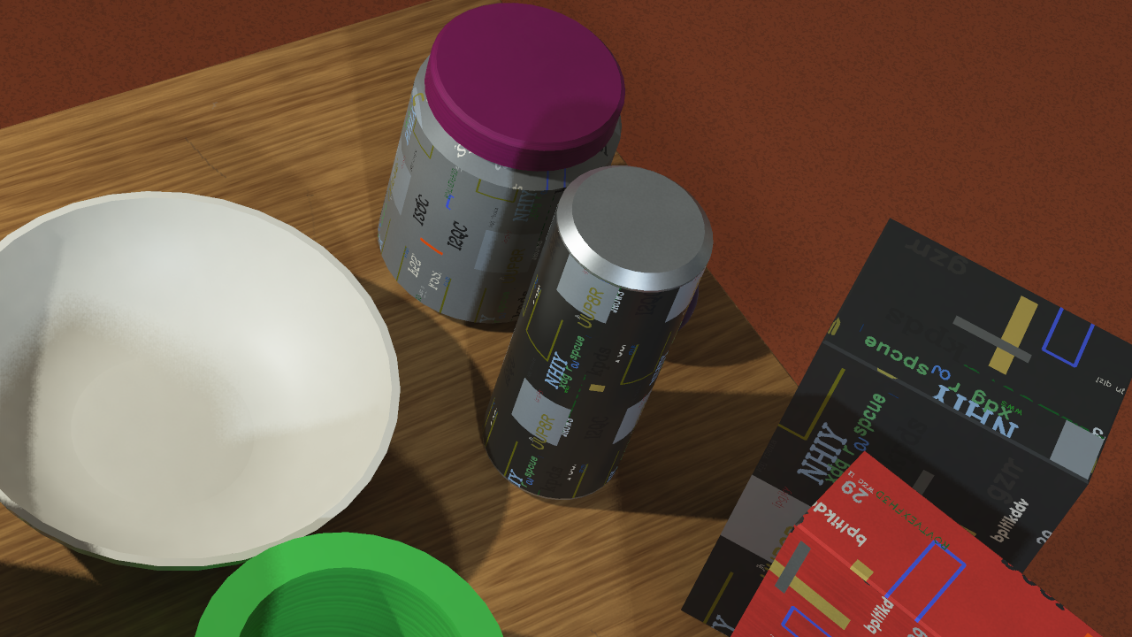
Operator: Looking at this photo, what's the depth of the spot at pixel (455,400)?
Robot: 84.8 cm.
Operator: Distance of the bowl at (185,380) from the lens?
Robot: 82.1 cm.
Operator: How far does the box at (932,411) lie from the point of view of this shot?
Robot: 68.7 cm.
Operator: What distance is the spot at pixel (992,29) from the camera at?
Robot: 219.9 cm.
